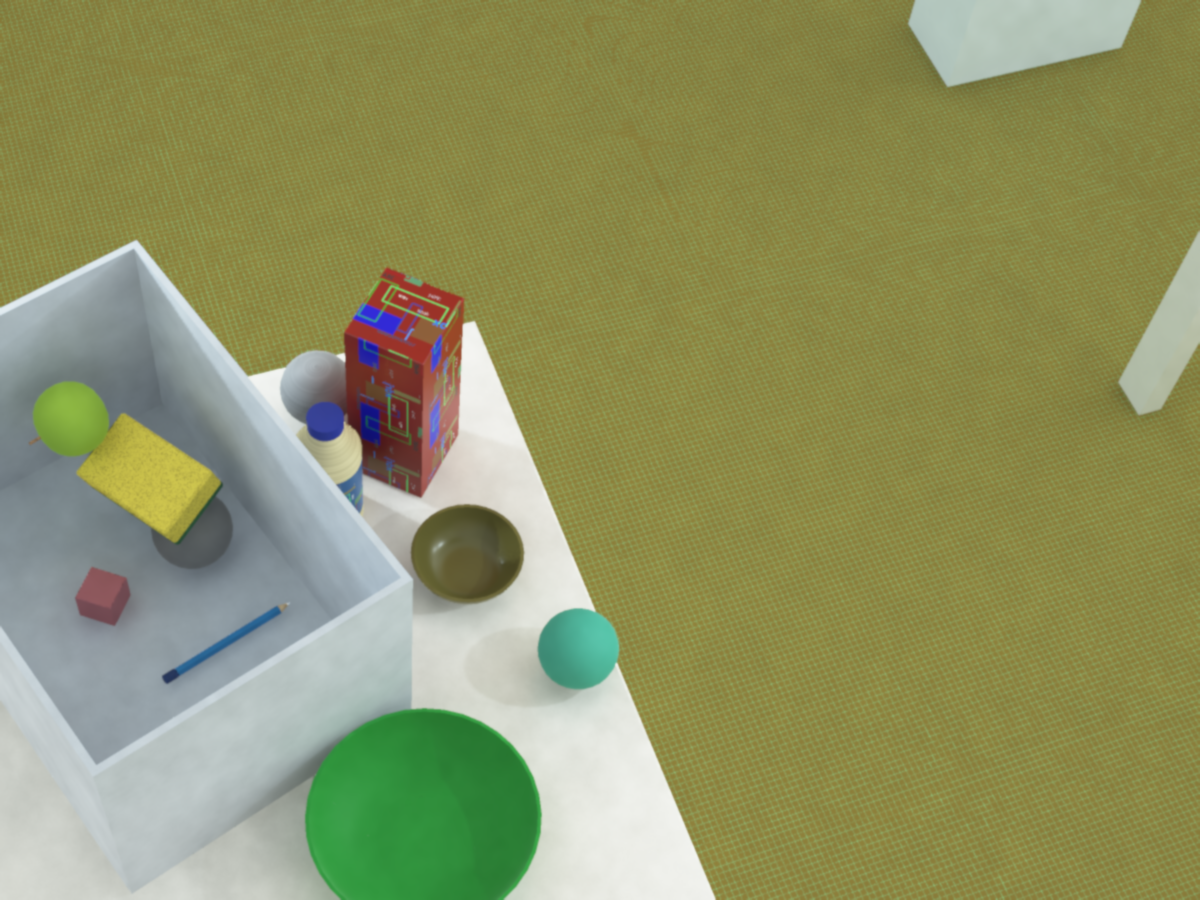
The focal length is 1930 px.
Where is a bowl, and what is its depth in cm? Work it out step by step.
Pixel: (423, 810)
Edges: (307, 804), (540, 804)
Span in pixels = 540 - 307 = 233 px
True span ≈ 17.9 cm
Distance = focal length * true span / span in pixels = 1930 * 17.9 / 233 = 148.3 cm
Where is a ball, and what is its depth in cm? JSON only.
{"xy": [313, 383], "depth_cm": 166.8}
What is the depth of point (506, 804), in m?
1.521
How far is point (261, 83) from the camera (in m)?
3.158
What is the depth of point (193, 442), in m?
1.694
